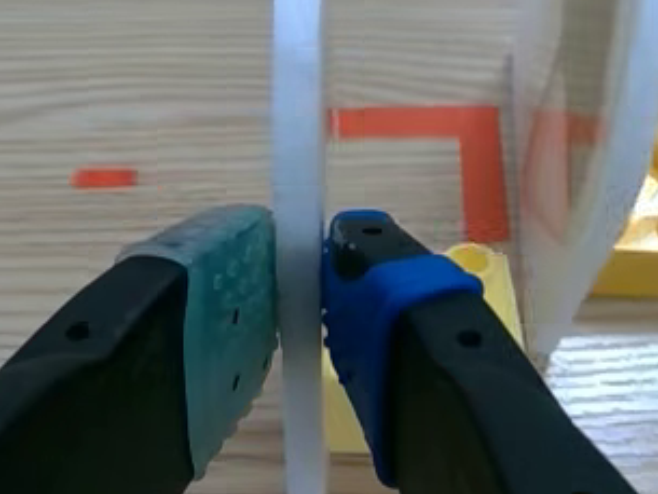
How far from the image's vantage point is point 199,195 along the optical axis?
20.3 centimetres

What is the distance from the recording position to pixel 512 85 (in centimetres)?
21.3

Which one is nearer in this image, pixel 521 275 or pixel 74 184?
pixel 521 275

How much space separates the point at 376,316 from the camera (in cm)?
10.0

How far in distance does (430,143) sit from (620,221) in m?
0.084

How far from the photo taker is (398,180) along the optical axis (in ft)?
0.659

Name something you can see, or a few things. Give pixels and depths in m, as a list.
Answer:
- yellow brick [656, 210]: 0.168 m
- small white disc [303, 91]: 0.105 m

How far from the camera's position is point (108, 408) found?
0.088 metres

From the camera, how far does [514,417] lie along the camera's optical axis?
76 millimetres

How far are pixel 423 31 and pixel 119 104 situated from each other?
8.2cm

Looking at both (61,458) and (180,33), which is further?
(180,33)

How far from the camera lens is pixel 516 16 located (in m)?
0.222

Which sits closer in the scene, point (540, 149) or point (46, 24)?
point (540, 149)

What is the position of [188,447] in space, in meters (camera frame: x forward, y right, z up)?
(0.110, -0.018, -0.026)

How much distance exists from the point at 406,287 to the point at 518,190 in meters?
0.105

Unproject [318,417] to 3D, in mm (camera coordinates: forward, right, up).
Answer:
(136, -2, -27)

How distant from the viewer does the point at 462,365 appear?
3.32 inches
